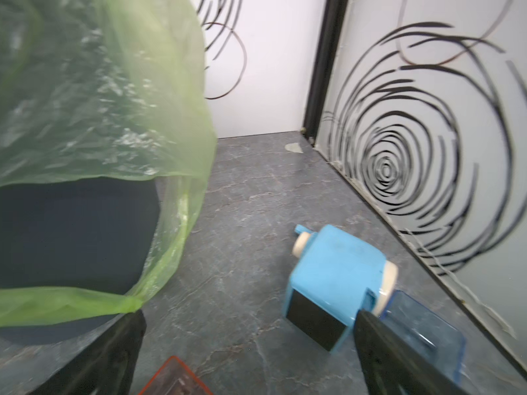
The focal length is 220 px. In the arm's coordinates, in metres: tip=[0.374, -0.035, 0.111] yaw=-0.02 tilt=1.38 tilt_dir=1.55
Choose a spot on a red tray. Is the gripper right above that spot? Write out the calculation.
Red tray: at (172, 378)
Spot straight below the gripper: (251, 394)
Gap right in the picture: about -0.057 m
Gap up in the picture: about 0.008 m
Picture right, in the arm's axes = (cos(yaw), sin(yaw)) = (cos(-0.02), sin(-0.02)) = (1.000, -0.020)
Picture up, in the arm's axes = (-sin(yaw), cos(yaw)) = (0.020, 1.000)
Move = gap right * picture right + gap up * picture up = -0.057 * (1.000, -0.020) + 0.008 * (0.020, 1.000) = (-0.057, 0.009) m
Target = tip + move = (0.374, -0.035) + (-0.057, 0.009) = (0.317, -0.026) m
Distance to move = sqrt((-0.057)^2 + 0.009^2) = 0.058 m
Lined up (within 0.02 m)? 0.058 >= 0.02, so no
